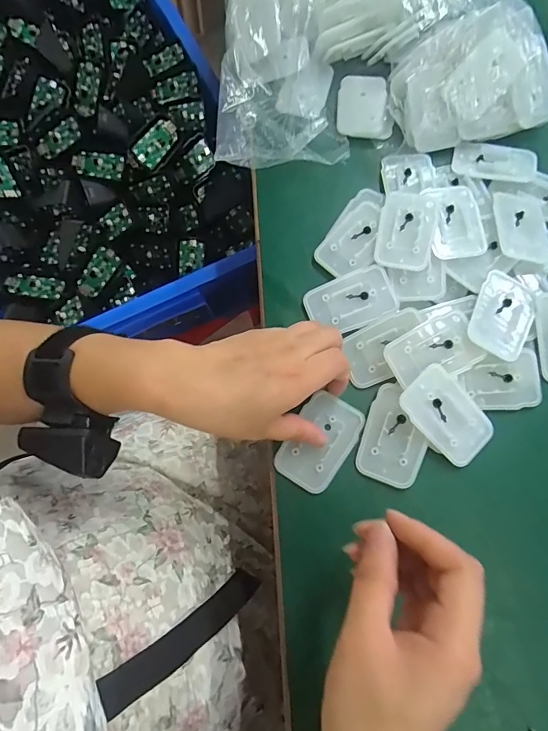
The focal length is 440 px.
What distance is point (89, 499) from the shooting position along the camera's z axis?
349 mm

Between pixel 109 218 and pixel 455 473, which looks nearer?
pixel 455 473

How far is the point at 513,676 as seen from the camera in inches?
10.91

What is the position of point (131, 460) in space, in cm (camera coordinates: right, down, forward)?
(-13.9, 9.3, 42.4)

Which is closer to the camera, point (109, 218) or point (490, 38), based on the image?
point (490, 38)

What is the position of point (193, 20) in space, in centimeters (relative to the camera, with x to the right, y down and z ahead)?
(-24.8, -105.8, 133.7)

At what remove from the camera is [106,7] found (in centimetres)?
60.3

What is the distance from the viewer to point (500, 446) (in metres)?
0.313

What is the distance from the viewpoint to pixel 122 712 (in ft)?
0.864

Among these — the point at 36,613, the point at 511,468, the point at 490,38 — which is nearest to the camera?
the point at 36,613

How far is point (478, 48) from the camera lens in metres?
0.350

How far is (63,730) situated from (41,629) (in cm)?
4.3

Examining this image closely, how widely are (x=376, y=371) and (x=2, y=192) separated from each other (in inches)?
19.54

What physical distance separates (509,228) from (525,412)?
14.7 cm

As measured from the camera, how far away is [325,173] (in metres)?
0.390

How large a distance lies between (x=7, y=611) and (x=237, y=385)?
6.10 inches

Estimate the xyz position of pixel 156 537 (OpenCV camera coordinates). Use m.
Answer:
(-0.092, 0.134, 0.341)

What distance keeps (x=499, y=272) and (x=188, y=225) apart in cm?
38.3

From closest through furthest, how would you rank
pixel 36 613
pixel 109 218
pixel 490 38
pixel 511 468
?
pixel 36 613, pixel 511 468, pixel 490 38, pixel 109 218

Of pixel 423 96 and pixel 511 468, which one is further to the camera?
pixel 423 96

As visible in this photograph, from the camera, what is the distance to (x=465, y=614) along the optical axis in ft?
0.638

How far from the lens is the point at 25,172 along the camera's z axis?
54.1cm

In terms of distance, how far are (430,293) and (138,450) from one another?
1.011 ft
